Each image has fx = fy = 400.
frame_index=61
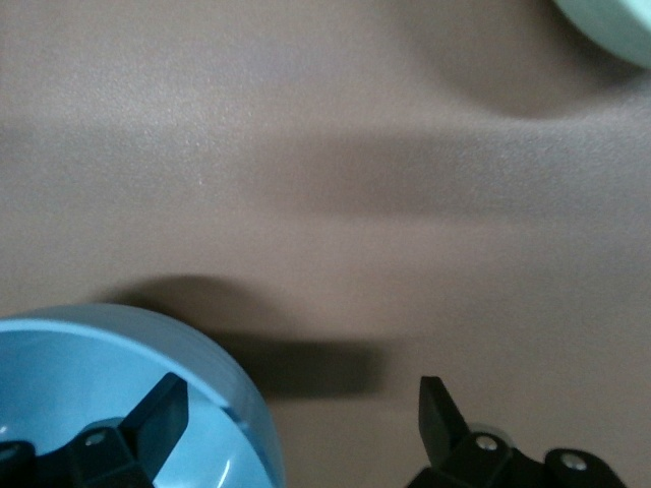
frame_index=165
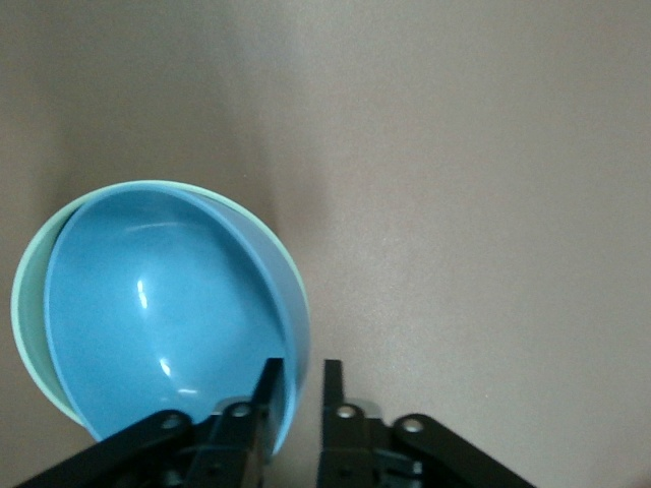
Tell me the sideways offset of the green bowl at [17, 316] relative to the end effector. left by 12.5 cm
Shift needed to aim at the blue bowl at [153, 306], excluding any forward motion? left by 8.2 cm; up by 2.8 cm
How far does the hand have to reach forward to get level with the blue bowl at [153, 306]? 4.4 cm
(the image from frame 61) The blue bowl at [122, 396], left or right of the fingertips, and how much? left by 7.8 cm
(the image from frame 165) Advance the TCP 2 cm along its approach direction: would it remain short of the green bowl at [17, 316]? no
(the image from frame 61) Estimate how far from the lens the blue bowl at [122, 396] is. 16.7 cm
